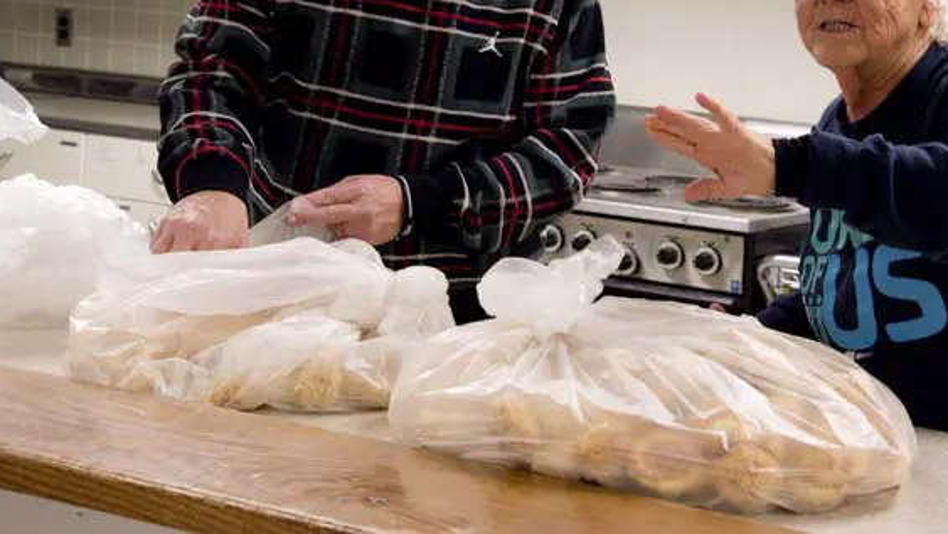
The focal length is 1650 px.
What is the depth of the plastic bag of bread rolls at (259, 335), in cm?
156.9
